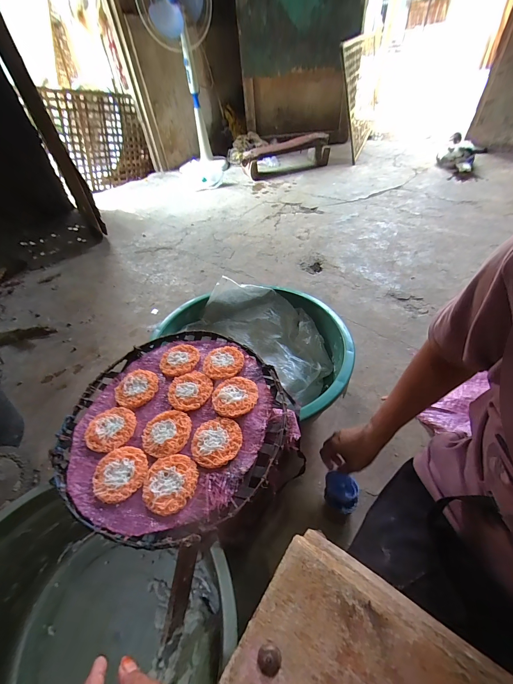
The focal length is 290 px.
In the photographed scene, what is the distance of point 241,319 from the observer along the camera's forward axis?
2.567 feet

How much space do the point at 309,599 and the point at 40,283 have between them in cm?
151.9

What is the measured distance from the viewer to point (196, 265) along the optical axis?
1289 mm

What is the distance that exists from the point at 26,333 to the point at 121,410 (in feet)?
2.456

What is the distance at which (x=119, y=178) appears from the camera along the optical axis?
7.182 ft

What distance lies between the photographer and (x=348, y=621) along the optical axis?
0.231 m

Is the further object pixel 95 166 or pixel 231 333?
pixel 95 166

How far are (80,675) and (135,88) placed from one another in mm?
2543

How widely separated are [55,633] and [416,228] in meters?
1.726

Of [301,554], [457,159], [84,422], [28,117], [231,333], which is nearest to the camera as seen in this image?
[301,554]

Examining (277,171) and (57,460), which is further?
(277,171)

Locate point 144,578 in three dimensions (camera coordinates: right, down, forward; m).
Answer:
(-0.198, 0.417, 0.505)

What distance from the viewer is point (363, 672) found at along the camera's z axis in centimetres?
21.1

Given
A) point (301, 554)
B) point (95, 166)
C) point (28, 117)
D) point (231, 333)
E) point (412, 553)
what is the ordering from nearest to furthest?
point (301, 554) < point (412, 553) < point (231, 333) < point (28, 117) < point (95, 166)

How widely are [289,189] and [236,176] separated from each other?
1.508 ft

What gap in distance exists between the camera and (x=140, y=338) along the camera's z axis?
96.7 centimetres

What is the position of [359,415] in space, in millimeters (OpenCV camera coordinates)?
(257, 183, 713)

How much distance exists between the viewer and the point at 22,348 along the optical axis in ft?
3.179

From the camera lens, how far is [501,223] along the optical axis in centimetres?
134.7

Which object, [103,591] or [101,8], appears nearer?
[103,591]

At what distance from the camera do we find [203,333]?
2.064 ft

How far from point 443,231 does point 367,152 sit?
4.248 ft

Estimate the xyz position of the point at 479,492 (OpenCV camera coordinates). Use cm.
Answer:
(25.1, 17.0, 32.2)
